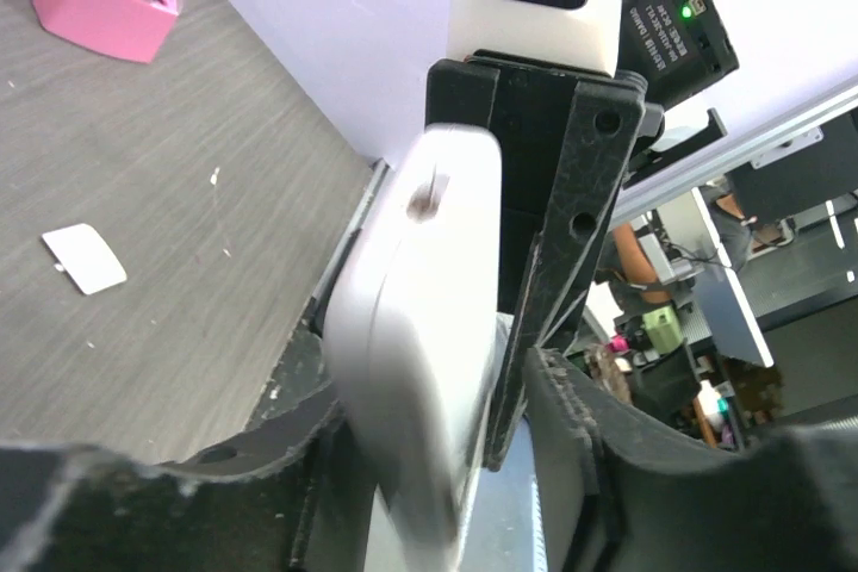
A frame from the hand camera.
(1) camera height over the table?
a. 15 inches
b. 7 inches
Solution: a
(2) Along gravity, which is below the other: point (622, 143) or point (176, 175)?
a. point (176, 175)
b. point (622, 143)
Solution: a
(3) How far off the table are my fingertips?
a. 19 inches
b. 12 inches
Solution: b
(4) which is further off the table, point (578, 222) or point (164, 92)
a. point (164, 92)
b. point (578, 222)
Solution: b
